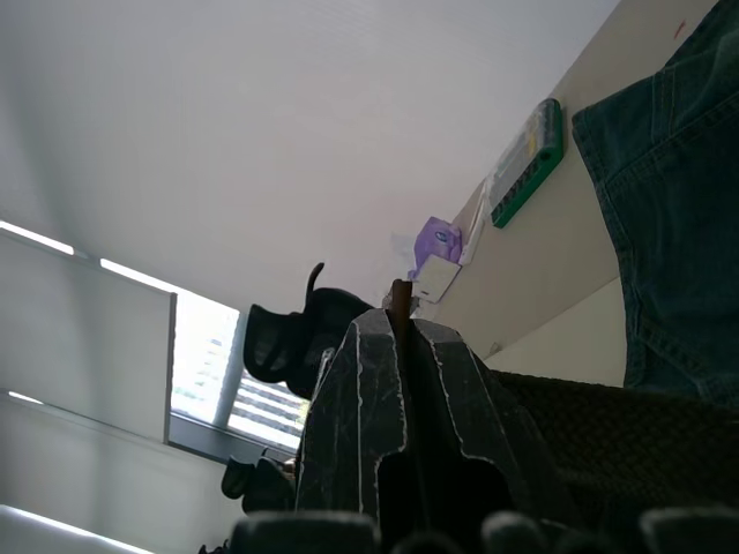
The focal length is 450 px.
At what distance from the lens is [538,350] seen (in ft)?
1.338

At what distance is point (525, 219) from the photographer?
563mm

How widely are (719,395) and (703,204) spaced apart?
11.6 cm

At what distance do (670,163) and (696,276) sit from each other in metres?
0.079

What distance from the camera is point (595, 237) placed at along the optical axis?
393 millimetres

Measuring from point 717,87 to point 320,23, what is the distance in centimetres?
74.9

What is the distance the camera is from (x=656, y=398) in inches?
3.90

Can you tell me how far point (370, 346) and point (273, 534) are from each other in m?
0.030

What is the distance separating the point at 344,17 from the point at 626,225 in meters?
0.709

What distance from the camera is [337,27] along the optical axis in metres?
0.846

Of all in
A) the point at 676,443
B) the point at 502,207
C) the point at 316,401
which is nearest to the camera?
the point at 316,401

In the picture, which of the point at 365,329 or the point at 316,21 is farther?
the point at 316,21

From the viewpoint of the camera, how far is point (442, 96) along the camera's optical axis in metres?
0.886

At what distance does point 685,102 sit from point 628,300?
13.2cm

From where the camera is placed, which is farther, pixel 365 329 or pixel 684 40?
pixel 684 40

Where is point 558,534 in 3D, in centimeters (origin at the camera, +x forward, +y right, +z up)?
(5.7, 2.4, -3.3)

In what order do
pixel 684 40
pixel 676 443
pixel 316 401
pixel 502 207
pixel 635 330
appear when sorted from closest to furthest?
1. pixel 316 401
2. pixel 676 443
3. pixel 635 330
4. pixel 684 40
5. pixel 502 207

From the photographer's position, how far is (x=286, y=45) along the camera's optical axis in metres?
0.899

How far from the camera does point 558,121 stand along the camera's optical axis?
1.836ft

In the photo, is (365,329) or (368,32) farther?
(368,32)

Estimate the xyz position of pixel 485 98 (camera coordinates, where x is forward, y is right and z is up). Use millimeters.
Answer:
(857, 217, 336)

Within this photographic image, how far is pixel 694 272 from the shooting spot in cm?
26.3

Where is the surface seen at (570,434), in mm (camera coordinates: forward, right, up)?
(98, 44, -35)
